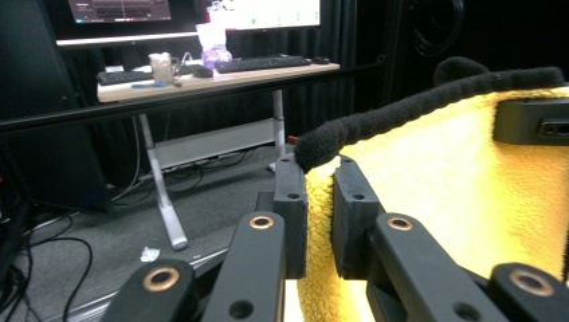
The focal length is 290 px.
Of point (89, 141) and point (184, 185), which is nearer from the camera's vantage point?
point (89, 141)

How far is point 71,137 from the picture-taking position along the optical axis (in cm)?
120.4

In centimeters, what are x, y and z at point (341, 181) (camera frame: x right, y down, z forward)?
(1.7, 0.6, 8.6)

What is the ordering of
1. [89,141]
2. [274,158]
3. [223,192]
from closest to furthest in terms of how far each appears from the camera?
[89,141], [223,192], [274,158]

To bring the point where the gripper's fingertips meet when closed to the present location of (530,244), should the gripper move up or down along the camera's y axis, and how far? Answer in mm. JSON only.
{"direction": "down", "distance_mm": 42}

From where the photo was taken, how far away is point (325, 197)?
3.65 inches

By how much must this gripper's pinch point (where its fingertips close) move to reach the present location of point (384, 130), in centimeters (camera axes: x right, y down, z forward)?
(3.1, -2.0, 0.6)

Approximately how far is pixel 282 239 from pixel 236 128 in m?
1.65

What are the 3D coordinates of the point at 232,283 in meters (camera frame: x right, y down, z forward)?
(-0.009, 0.022, 0.052)

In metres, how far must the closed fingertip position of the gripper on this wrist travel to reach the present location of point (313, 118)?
2.34

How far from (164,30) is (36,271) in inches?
47.23

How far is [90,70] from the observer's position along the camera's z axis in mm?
1531

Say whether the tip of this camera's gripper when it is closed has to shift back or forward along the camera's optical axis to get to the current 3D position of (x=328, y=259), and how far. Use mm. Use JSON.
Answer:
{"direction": "back", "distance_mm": 22}

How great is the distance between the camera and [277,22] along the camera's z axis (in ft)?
4.95

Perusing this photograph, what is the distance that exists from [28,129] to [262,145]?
5.292ft

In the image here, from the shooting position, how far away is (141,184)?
70.75 inches

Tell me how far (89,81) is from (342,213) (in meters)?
1.86

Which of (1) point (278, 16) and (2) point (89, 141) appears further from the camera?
(1) point (278, 16)

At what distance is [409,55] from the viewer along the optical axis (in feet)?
4.47

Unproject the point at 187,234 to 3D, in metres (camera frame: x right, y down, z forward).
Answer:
(-0.482, 0.359, 1.435)

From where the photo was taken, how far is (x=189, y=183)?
6.092ft

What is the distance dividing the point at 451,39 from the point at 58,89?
1.58 metres

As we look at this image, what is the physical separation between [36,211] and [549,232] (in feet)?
6.76

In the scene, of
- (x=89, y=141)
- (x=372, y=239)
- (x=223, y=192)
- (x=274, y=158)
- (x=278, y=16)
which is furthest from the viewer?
(x=274, y=158)

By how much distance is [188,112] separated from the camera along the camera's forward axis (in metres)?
1.81

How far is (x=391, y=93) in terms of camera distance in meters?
1.38

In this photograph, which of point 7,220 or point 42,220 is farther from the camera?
point 42,220
